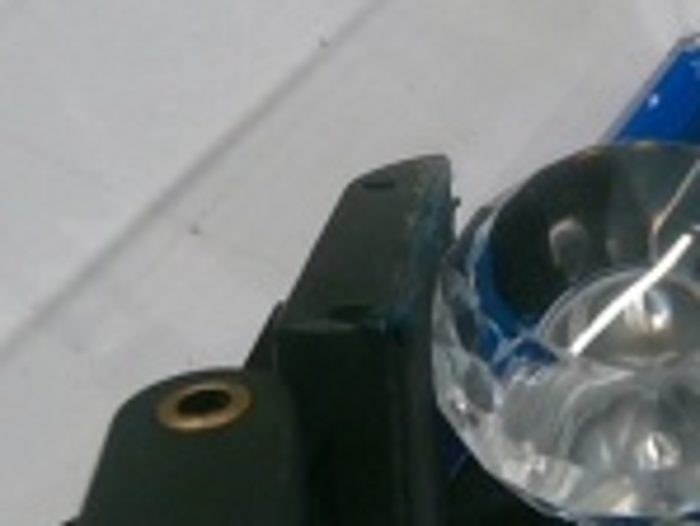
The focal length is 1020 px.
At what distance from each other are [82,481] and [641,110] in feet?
0.361

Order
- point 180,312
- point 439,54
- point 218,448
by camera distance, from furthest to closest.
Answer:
point 439,54 > point 180,312 > point 218,448

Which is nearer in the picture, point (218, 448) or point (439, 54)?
point (218, 448)

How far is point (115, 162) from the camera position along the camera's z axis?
0.218m

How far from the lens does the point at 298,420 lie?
0.078 m

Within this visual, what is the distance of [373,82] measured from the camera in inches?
8.56

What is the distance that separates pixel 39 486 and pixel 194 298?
0.040 m

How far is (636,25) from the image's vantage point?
21.1cm

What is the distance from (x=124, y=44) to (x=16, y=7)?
0.032 metres

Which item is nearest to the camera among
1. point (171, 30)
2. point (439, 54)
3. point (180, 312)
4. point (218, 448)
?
point (218, 448)

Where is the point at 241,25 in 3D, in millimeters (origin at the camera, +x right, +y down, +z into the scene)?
(-22, -52, 237)

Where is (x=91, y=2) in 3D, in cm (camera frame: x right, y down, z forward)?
(-5.6, -5.9, 25.2)

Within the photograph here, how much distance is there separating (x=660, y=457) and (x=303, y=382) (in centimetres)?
2.8

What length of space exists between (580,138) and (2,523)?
120mm

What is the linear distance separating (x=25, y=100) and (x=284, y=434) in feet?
0.583

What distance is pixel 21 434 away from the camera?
7.14 inches

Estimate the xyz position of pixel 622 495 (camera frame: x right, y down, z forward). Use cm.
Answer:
(2.1, 1.8, 7.7)

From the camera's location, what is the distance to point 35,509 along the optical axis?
172 millimetres

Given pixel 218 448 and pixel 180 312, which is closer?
pixel 218 448

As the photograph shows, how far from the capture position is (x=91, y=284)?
199 mm

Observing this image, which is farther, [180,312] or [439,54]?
[439,54]

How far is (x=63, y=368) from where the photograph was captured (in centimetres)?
18.8

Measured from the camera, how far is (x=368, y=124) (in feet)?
0.688
